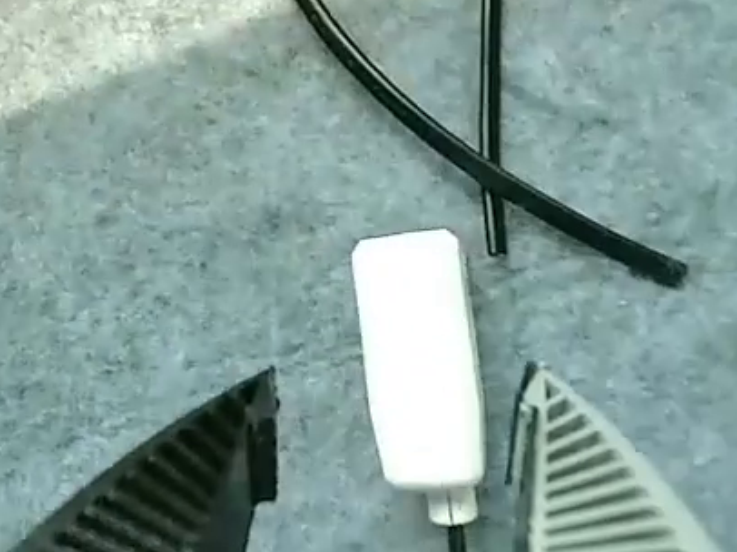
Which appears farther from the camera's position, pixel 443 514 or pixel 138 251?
pixel 138 251

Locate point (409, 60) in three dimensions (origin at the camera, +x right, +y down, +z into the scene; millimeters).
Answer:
(10, -51, 195)

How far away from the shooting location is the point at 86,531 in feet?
0.297

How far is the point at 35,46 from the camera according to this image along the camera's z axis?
20.9cm

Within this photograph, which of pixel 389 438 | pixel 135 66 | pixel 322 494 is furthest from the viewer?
pixel 135 66

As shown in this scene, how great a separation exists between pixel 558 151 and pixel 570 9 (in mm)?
34

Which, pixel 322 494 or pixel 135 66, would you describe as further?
pixel 135 66

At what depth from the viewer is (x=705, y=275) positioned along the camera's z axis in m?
0.180

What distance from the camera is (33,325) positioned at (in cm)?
19.7

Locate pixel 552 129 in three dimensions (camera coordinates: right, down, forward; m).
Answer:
(0.041, -0.033, 0.188)

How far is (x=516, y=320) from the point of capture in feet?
0.601

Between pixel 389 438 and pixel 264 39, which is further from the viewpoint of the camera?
pixel 264 39

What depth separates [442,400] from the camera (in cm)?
15.7

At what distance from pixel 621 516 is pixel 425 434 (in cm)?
6.4

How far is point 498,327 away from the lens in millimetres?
183

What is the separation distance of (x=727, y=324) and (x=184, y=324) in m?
0.119

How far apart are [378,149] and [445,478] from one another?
7.8 centimetres

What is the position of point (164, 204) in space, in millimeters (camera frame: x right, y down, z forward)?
(-50, -18, 197)

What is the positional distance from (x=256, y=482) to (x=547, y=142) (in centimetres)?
10.8

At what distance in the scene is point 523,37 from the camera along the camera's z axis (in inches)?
7.59

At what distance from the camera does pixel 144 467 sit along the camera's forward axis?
0.336ft

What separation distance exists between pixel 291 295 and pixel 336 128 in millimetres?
41

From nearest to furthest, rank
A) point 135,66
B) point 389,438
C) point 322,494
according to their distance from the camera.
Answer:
point 389,438 < point 322,494 < point 135,66
